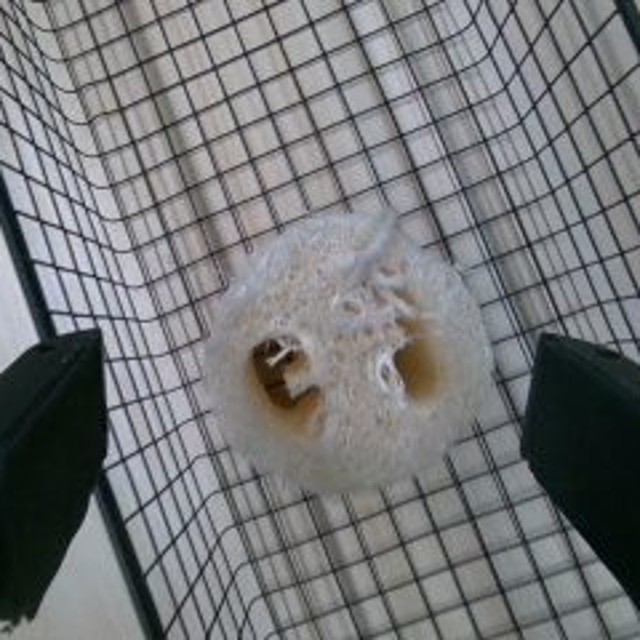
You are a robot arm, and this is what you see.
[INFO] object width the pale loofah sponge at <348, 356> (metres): 0.057
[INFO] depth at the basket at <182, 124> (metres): 0.214
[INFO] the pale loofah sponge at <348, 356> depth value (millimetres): 124
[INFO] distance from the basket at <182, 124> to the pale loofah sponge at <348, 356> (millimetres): 129
